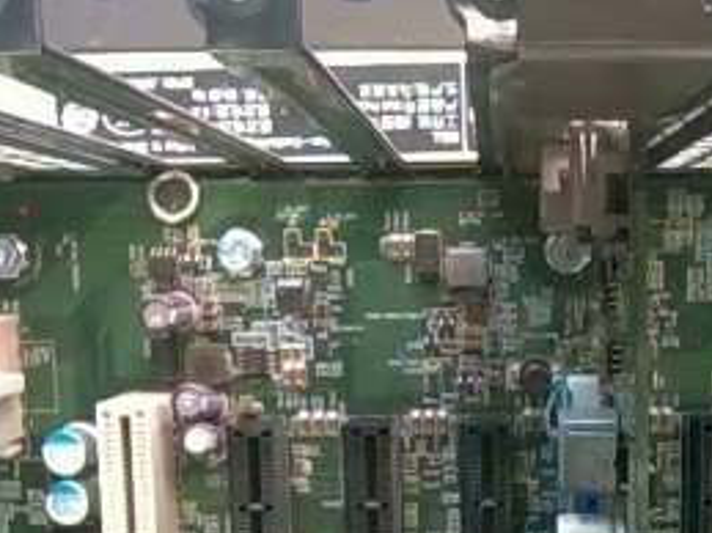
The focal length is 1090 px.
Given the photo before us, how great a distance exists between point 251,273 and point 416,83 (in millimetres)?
94

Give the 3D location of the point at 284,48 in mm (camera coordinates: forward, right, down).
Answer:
(91, -5, -17)

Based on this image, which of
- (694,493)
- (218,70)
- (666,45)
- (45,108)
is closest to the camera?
(666,45)

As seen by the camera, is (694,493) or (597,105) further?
(694,493)

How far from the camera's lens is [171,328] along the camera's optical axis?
0.20 m

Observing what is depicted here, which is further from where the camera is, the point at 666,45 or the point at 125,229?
the point at 125,229

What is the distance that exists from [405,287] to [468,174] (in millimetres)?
23

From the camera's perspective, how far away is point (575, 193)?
0.430 ft

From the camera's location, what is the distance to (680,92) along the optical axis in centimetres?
10.1

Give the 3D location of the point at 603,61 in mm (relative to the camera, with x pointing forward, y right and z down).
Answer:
(88, 20, -16)

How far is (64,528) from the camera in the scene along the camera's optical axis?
20.2 cm

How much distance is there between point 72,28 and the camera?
9.3 centimetres

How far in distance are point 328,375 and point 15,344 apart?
5.5cm

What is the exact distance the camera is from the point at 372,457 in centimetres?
19.7

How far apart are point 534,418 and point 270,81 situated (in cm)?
10.7

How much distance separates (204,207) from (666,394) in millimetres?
89

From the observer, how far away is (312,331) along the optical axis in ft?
0.65

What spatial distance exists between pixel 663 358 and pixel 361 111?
88 mm

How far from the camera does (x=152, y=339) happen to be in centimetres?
20.2

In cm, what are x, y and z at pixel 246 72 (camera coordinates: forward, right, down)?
(10.1, -0.9, -1.7)

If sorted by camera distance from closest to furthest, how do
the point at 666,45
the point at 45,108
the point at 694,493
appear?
the point at 666,45
the point at 45,108
the point at 694,493

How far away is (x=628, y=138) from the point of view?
128 millimetres

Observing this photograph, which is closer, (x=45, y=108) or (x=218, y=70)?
(x=218, y=70)
